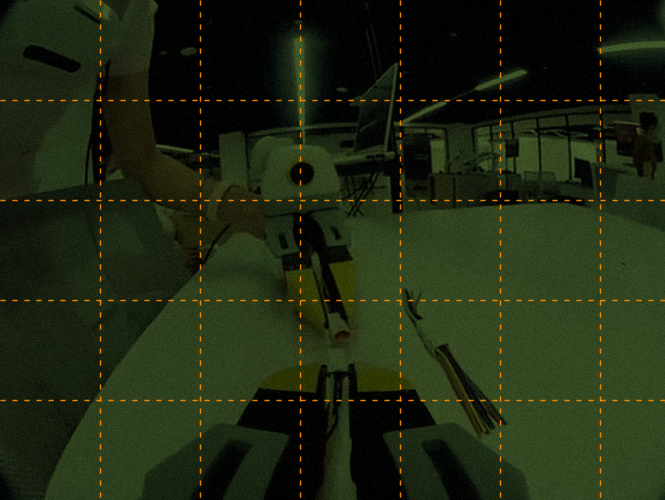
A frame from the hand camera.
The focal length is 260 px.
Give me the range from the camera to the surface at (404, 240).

41.7 centimeters

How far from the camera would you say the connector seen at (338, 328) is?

15.9 centimeters

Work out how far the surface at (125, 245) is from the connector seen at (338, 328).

26.7 centimeters

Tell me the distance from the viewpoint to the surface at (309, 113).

483.9 centimeters

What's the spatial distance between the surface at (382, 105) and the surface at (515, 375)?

68.0 centimeters

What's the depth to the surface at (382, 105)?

61.4 centimeters

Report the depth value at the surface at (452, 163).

493.3 centimeters

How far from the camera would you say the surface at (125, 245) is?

23.9 centimeters

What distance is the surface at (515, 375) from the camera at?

11.5 centimeters

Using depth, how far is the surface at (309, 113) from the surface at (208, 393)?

553.5 centimeters

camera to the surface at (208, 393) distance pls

12.9 centimeters

